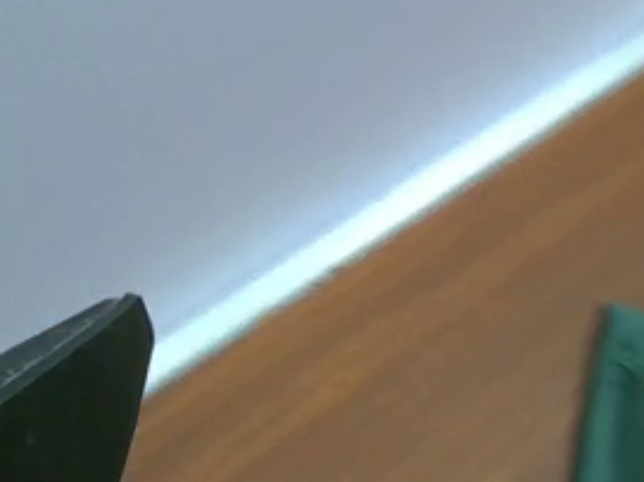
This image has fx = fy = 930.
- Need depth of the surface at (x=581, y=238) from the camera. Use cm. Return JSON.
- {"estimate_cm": 49.5}
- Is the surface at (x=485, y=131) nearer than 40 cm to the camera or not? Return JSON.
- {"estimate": false}
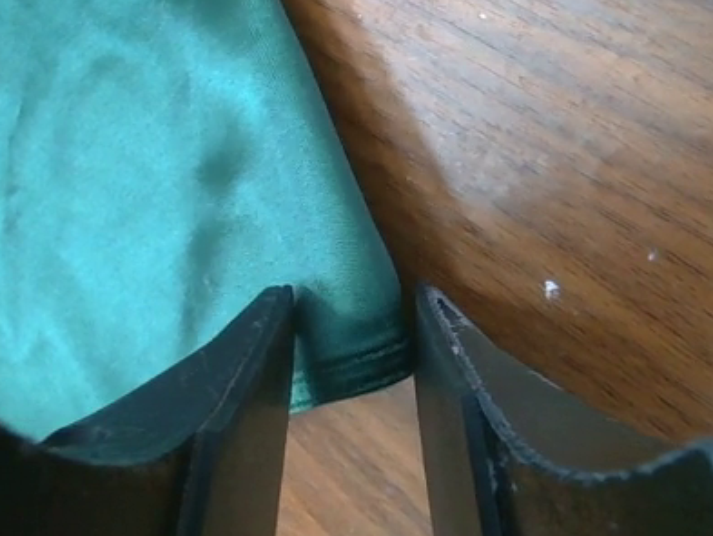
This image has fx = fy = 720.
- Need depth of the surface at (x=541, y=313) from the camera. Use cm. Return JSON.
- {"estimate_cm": 14.0}
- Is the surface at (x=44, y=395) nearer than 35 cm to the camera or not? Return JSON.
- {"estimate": true}
